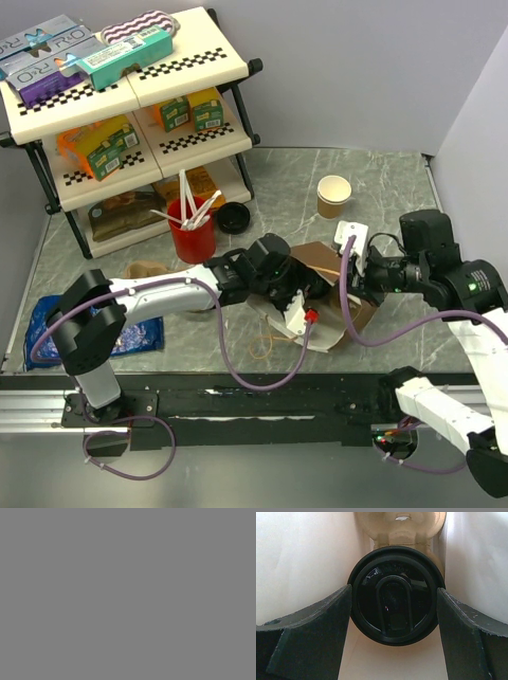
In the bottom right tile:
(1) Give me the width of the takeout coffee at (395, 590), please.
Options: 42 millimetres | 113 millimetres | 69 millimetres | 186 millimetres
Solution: 69 millimetres
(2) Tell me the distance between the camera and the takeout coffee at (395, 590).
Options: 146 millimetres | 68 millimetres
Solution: 146 millimetres
